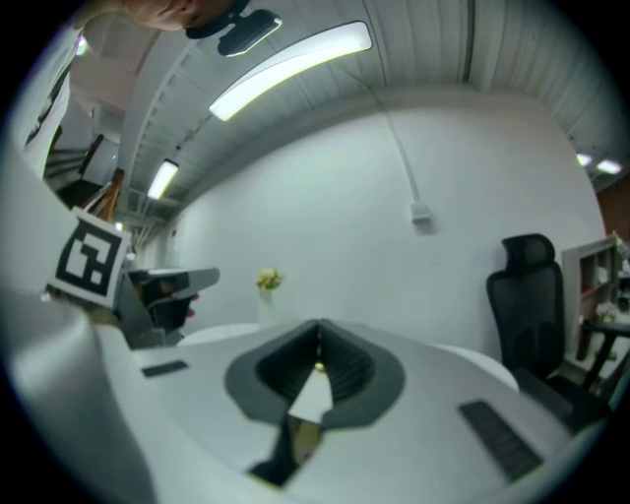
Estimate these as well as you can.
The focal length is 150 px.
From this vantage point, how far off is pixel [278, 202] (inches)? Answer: 42.2 inches or so.
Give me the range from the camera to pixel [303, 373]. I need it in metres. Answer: Approximately 0.088 metres.
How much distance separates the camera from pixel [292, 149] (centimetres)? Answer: I'd estimate 111.2 centimetres.
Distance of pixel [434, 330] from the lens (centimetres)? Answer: 54.0 centimetres, roughly.
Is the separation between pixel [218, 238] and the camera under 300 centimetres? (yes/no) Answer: Yes.
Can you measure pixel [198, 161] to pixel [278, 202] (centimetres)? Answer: 185.3 centimetres or so.
